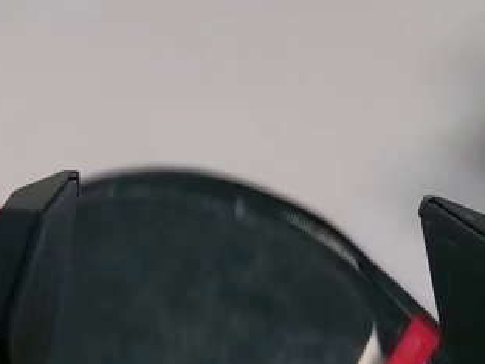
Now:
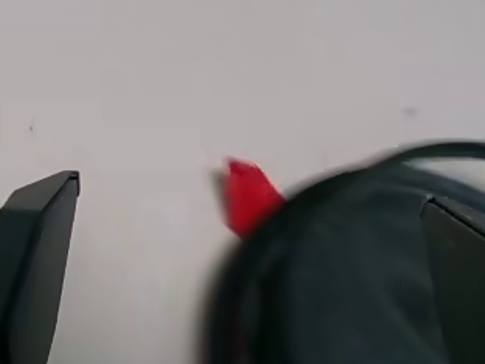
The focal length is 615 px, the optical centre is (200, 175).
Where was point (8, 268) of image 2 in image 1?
on the gripper
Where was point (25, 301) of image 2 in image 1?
on the gripper
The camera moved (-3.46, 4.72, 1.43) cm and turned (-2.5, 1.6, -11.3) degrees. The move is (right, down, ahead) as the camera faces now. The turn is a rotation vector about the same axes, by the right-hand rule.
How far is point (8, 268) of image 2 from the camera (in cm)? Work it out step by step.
In image 1: it moves with the camera, so can't triangulate
Depth ≈ 8.9 cm
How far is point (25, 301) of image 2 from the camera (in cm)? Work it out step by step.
In image 1: it moves with the camera, so can't triangulate
Depth ≈ 8.9 cm
